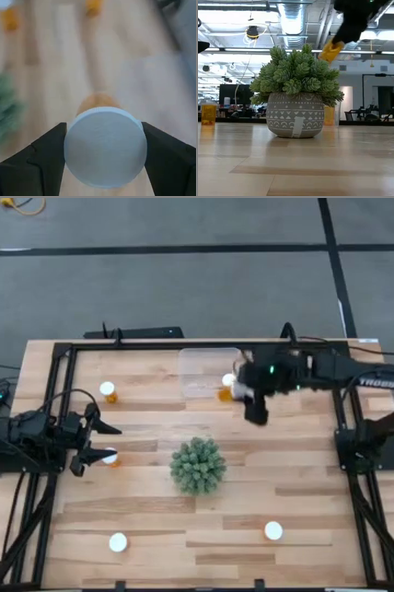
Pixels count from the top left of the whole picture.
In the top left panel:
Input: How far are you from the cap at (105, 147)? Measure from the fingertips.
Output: Approximately 1.7 cm.
